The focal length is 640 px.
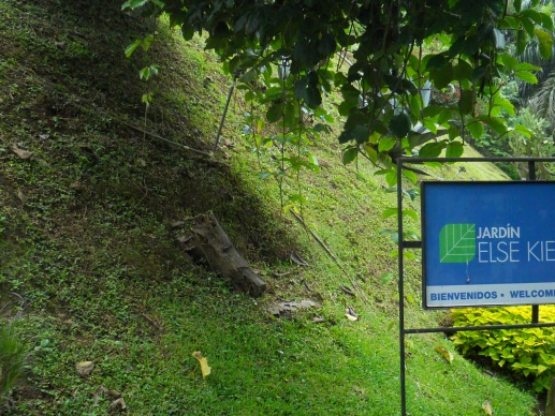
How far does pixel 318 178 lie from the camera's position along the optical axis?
663 centimetres

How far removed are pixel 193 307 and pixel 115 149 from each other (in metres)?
1.43

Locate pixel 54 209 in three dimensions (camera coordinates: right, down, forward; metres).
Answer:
(-1.35, 0.01, 4.06)

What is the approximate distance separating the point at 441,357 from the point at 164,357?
248 centimetres

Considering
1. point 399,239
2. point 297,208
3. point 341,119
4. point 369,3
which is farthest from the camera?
point 341,119

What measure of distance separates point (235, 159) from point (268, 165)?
1.16ft

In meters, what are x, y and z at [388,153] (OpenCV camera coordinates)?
(0.69, -0.34, 3.94)

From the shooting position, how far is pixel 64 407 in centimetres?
299

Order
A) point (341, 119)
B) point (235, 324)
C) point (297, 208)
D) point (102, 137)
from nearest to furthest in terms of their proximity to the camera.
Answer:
point (235, 324), point (102, 137), point (297, 208), point (341, 119)

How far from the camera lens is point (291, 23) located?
3331 millimetres

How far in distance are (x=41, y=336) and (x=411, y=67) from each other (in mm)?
2427

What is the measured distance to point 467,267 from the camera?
8.99ft

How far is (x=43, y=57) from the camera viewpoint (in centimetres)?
518

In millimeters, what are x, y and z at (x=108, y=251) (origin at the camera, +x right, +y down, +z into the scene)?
(-1019, 267, 4019)

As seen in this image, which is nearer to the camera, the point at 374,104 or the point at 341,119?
the point at 374,104

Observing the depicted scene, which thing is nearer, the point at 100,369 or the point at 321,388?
the point at 100,369

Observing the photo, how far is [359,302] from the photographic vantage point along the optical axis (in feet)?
16.9

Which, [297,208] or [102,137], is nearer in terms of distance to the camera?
[102,137]

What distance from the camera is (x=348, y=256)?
5.70 metres

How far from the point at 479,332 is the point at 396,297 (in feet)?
2.59

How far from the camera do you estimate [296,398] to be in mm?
3725

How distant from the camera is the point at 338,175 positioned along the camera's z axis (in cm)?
700

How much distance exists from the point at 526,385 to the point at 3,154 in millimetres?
4385
